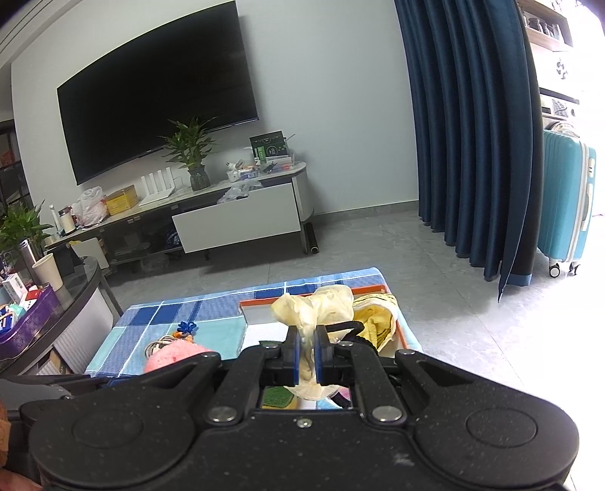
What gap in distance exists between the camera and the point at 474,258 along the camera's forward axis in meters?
1.07

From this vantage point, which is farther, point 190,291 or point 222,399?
point 190,291

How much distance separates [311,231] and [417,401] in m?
1.53

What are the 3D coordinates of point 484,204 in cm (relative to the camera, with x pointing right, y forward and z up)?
(70.6, 94.4, 24.2)

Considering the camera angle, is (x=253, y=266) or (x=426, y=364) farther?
(x=253, y=266)

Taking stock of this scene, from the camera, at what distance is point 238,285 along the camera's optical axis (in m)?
1.28

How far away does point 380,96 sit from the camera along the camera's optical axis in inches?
53.70

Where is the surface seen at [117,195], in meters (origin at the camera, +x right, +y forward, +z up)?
(-1.134, 1.345, 0.412)

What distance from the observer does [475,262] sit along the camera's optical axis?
3.527 feet

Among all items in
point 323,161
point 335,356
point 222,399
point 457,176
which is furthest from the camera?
point 323,161

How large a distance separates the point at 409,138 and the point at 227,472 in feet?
5.83

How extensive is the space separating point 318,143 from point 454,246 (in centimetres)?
93.5

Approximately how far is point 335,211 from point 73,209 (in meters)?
1.65

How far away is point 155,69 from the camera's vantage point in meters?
1.10

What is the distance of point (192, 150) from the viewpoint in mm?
1257

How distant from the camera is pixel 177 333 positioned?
43.1cm

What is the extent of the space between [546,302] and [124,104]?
2310 mm

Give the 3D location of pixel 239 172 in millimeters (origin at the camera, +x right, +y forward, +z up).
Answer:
(-340, 1298, 451)

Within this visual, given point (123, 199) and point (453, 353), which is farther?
point (123, 199)

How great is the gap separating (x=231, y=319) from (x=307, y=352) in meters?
0.38

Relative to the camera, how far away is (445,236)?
4.215ft

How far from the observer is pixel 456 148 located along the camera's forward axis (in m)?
1.05

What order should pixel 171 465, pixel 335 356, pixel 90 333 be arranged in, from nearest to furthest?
pixel 171 465 → pixel 335 356 → pixel 90 333
